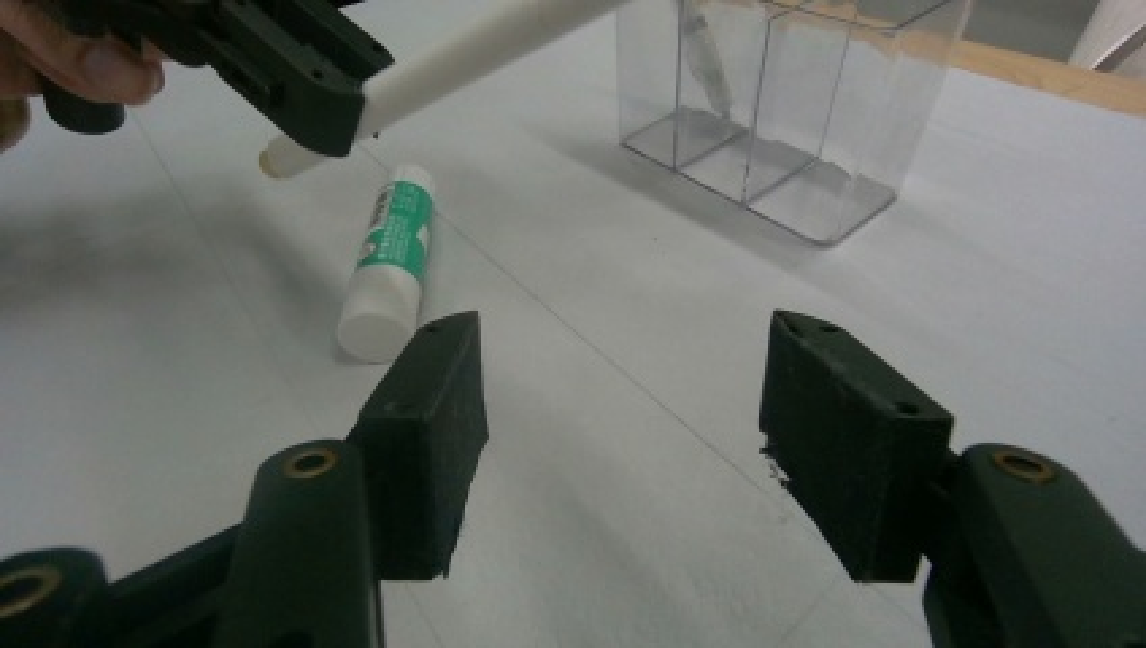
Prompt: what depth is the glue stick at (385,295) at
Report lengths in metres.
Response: 0.202 metres, roughly.

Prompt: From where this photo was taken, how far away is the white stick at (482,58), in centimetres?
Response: It's 13.6 centimetres away.

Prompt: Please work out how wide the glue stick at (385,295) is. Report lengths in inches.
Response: Probably around 0.9 inches.

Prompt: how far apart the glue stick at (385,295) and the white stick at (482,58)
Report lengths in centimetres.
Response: It's about 9.5 centimetres.

